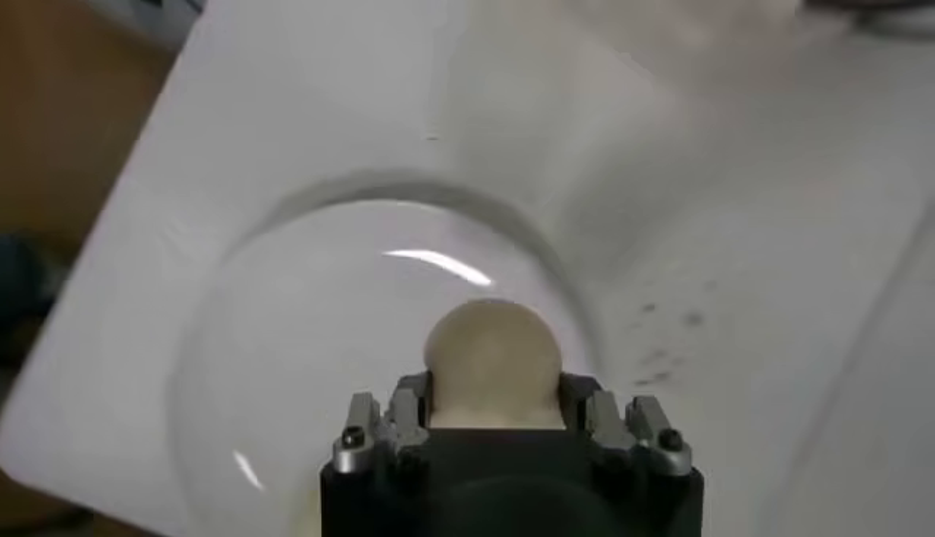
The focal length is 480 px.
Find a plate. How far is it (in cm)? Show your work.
Location: (278, 350)
Opposite edges: (176, 439), (524, 250)
Size in pixels = √((524 - 176)² + (439 - 250)²) = 396 px
Physical size ≈ 31.1 cm
Distance = focal length · physical size / size in pixels = 480 · 31.1 / 396 = 37.7 cm
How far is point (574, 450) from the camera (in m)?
0.16
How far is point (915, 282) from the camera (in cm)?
43.1
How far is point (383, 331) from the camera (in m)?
0.38
